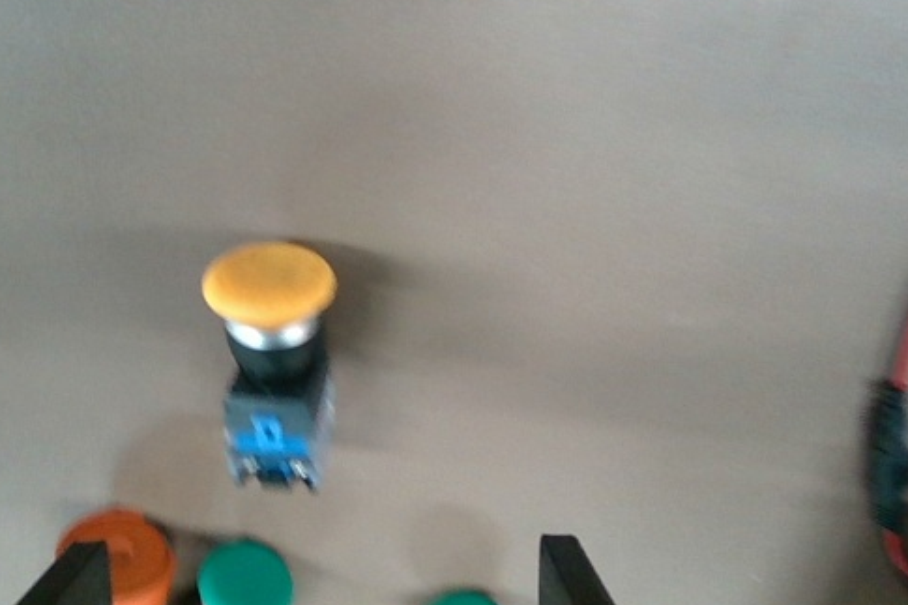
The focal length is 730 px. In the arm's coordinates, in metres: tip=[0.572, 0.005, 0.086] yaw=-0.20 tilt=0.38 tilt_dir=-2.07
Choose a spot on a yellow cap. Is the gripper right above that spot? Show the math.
Yellow cap: at (268, 285)
Where the gripper would land: (377, 332)
Gap right in the image: about -0.029 m
Gap up in the image: about 0.031 m
Image right, in the arm's axes = (cos(yaw), sin(yaw)) = (cos(-0.20), sin(-0.20)) = (0.980, -0.199)
Image up, in the arm's axes = (-sin(yaw), cos(yaw)) = (0.199, 0.980)
Move = gap right * image right + gap up * image up = -0.029 * (0.980, -0.199) + 0.031 * (0.199, 0.980) = (-0.022, 0.036) m
Target = tip + move = (0.572, 0.005) + (-0.022, 0.036) = (0.550, 0.041) m
Length of the move = sqrt((-0.022)^2 + 0.036^2) = 0.042 m
Lined up (within 0.02 m)? 0.042 >= 0.02, so no
